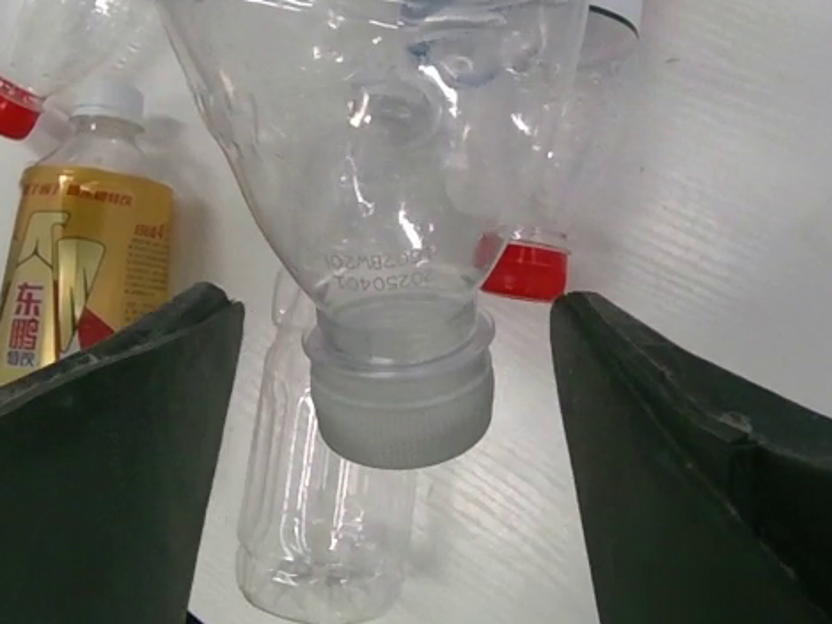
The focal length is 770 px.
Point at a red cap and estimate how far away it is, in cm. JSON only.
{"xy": [529, 275], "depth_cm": 27.2}
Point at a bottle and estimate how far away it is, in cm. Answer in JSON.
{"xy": [89, 243], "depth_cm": 30.9}
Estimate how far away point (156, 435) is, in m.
0.103
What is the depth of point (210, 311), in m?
0.130
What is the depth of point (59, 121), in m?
0.392
